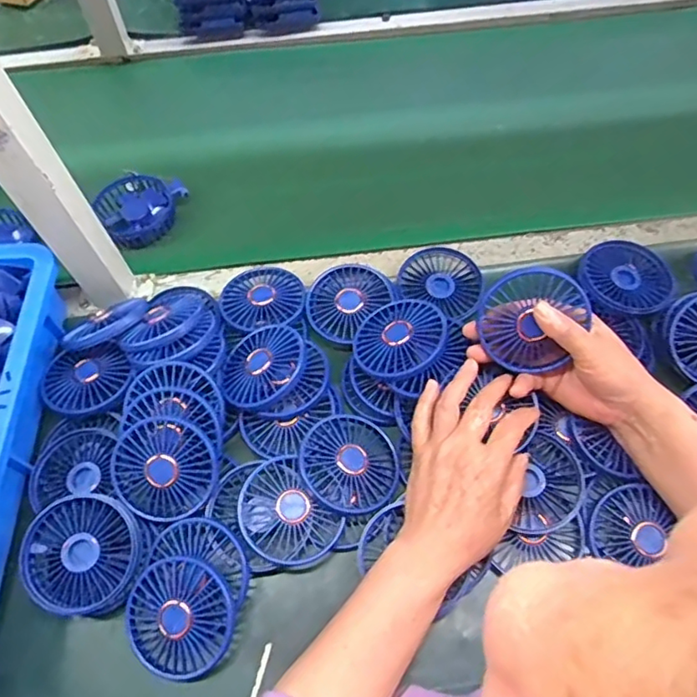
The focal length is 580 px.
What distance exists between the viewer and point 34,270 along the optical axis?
1.778 feet

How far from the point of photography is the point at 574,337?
44.2 centimetres

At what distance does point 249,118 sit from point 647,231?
64.7 centimetres

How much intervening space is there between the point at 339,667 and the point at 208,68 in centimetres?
86.6

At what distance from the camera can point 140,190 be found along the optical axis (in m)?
0.671

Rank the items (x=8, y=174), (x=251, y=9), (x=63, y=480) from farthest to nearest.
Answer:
(x=251, y=9), (x=63, y=480), (x=8, y=174)

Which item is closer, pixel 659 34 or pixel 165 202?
pixel 165 202

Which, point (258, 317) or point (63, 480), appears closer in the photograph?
point (63, 480)

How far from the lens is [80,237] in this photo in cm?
51.6

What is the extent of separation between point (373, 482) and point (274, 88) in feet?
2.300

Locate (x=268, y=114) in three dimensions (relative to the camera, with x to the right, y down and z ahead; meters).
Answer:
(-0.132, -0.387, 0.959)

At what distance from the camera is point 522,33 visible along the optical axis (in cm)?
86.5

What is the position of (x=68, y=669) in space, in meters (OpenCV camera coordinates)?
(-0.221, 0.254, 0.457)

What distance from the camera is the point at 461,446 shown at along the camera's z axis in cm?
44.3

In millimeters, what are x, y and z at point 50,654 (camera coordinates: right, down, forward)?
(-237, 244, 461)

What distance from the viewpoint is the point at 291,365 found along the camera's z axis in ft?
1.715

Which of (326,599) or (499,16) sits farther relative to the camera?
(499,16)

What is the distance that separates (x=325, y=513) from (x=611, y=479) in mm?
244

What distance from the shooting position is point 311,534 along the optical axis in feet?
1.597

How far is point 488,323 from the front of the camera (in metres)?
0.475

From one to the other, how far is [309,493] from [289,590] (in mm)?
82

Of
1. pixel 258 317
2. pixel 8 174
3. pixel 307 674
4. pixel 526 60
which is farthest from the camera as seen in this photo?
pixel 526 60

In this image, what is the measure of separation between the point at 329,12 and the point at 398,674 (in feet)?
2.720
